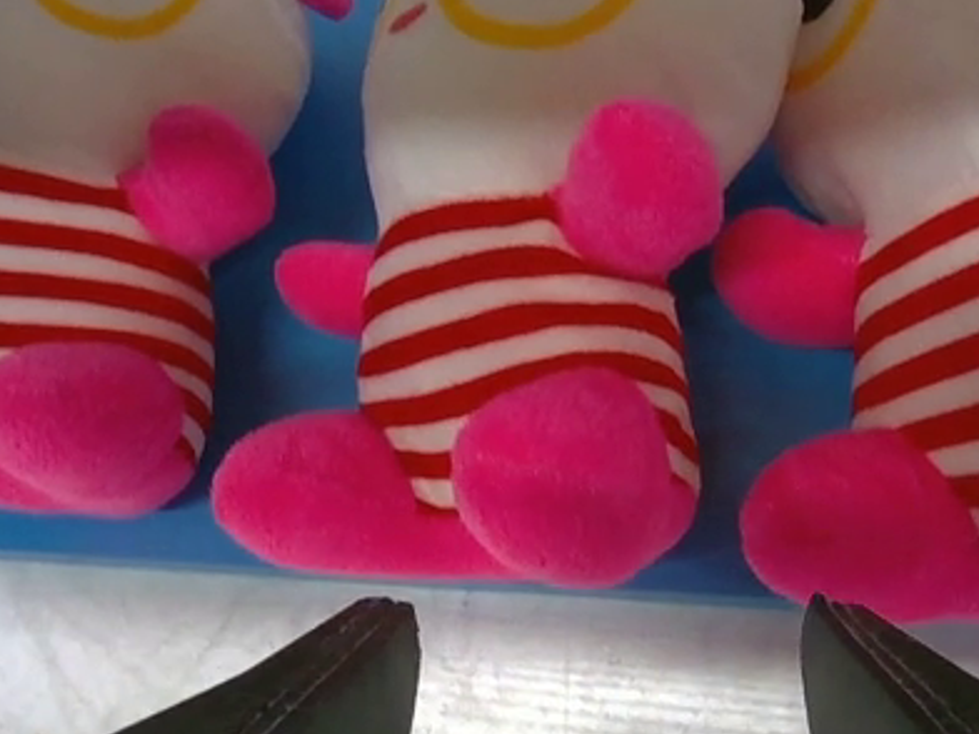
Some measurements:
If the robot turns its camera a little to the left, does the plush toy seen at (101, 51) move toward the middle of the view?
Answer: yes
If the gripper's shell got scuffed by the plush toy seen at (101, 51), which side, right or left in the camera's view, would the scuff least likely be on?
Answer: right
